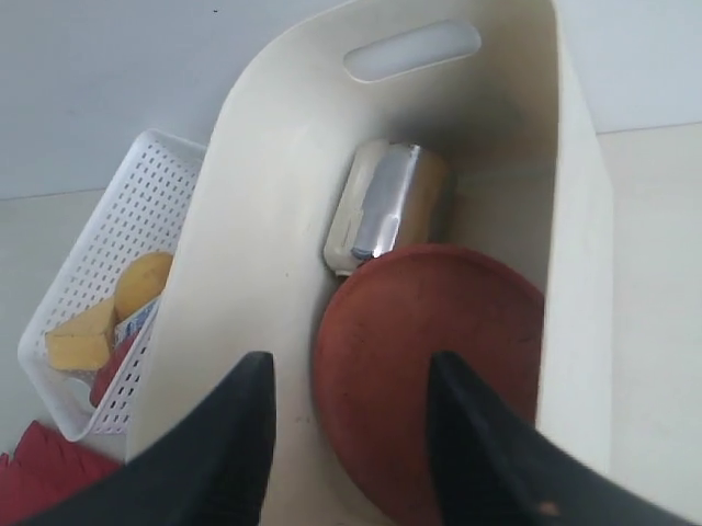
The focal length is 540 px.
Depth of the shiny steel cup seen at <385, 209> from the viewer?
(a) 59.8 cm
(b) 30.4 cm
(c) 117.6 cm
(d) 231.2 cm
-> b
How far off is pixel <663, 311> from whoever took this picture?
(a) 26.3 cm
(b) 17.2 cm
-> a
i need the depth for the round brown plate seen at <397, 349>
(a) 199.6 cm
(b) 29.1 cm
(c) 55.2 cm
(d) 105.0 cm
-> b
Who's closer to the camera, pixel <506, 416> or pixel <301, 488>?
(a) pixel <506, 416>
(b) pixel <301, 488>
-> a
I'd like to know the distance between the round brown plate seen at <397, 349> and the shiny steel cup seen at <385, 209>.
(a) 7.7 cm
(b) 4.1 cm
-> a
